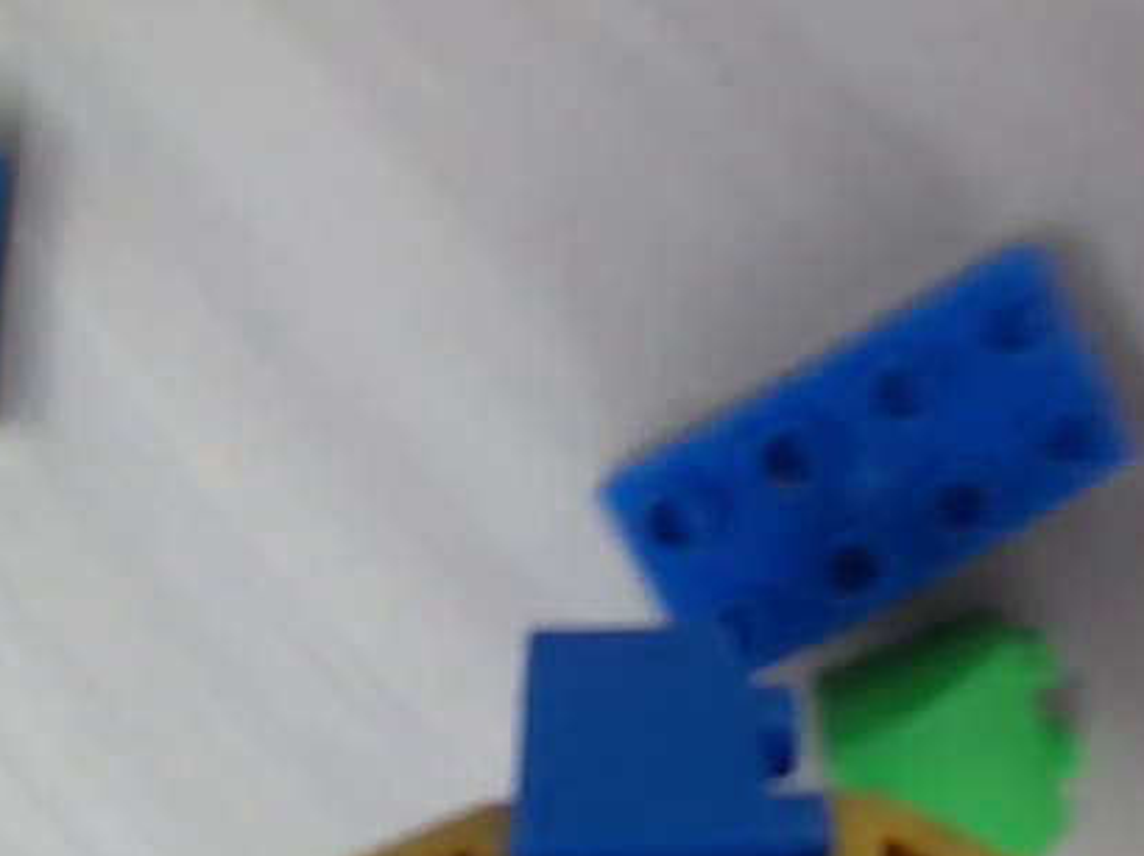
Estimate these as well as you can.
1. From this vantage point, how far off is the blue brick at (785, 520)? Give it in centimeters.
14.4
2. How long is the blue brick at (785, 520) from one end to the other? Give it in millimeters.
63
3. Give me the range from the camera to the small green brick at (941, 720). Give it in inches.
5.3
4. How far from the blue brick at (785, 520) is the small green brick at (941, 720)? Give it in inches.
1.3
